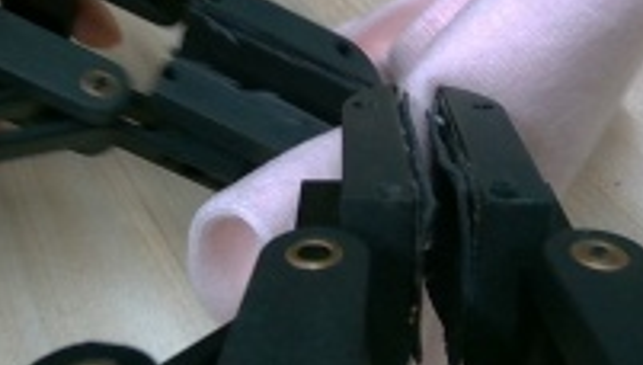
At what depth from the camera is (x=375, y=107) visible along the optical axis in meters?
0.092

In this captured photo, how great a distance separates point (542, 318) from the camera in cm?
7.0

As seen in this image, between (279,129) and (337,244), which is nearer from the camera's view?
(337,244)

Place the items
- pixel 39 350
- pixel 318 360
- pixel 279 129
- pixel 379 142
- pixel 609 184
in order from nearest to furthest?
pixel 318 360
pixel 379 142
pixel 279 129
pixel 609 184
pixel 39 350

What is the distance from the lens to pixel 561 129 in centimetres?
9.9

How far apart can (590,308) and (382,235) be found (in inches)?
0.89

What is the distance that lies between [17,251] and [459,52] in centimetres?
13.7

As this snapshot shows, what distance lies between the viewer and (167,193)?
0.581ft

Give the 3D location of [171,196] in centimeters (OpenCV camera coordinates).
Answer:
(-3.7, 0.3, 17.7)

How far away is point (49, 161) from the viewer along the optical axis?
192 mm

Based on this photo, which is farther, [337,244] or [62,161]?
[62,161]

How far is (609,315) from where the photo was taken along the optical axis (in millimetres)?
60

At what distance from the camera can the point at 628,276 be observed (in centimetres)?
6.4

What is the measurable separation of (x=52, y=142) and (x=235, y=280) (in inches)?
1.60

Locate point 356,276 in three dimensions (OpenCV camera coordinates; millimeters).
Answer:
(3, 9, 65)

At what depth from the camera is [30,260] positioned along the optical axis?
182 mm

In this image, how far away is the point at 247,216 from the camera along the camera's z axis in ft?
0.324

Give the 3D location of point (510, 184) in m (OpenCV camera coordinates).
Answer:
(0.020, 0.000, 0.073)

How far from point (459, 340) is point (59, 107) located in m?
0.078

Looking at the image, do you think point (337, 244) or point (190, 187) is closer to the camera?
point (337, 244)

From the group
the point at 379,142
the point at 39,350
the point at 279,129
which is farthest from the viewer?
the point at 39,350

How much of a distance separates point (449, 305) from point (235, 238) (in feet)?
0.117

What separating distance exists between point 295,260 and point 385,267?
0.012m
